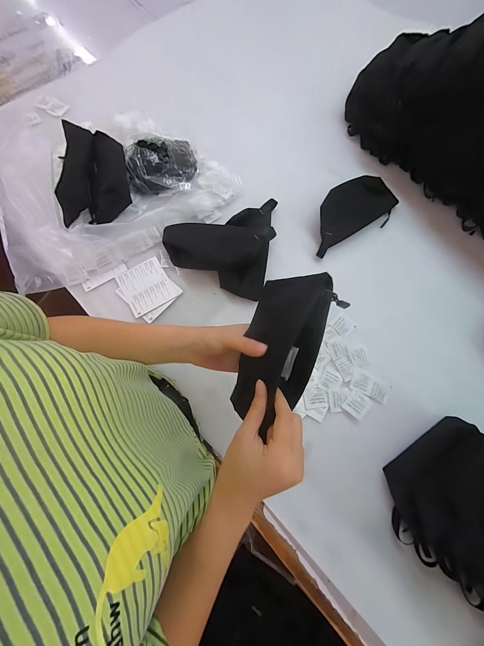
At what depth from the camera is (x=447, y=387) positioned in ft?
1.583

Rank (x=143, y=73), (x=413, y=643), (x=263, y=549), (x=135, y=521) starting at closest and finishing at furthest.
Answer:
1. (x=135, y=521)
2. (x=413, y=643)
3. (x=263, y=549)
4. (x=143, y=73)

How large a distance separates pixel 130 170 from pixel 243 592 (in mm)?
1049

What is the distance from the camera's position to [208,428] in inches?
18.37

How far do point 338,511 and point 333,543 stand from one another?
0.043 meters

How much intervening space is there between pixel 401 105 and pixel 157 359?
65.0 centimetres

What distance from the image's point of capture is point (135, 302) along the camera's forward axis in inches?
19.78

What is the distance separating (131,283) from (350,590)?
627 millimetres

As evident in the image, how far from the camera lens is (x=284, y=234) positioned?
538mm

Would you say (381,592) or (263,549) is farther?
(263,549)

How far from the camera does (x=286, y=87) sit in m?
0.901

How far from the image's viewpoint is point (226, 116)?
983mm

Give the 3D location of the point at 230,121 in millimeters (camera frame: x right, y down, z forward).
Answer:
(-45, -774, 988)

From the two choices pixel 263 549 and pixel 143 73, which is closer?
pixel 263 549

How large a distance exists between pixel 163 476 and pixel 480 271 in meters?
0.682

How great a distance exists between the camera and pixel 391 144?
0.555 metres

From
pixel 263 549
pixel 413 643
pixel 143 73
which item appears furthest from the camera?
pixel 143 73

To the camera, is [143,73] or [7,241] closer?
[7,241]

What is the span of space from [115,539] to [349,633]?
0.455 metres

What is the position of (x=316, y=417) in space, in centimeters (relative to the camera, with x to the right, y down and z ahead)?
(13.2, 16.7, 45.3)

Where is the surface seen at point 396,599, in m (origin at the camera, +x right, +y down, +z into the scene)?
(0.230, 0.410, 0.382)

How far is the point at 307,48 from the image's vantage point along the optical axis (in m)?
0.798

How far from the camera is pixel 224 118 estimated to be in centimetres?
99.0
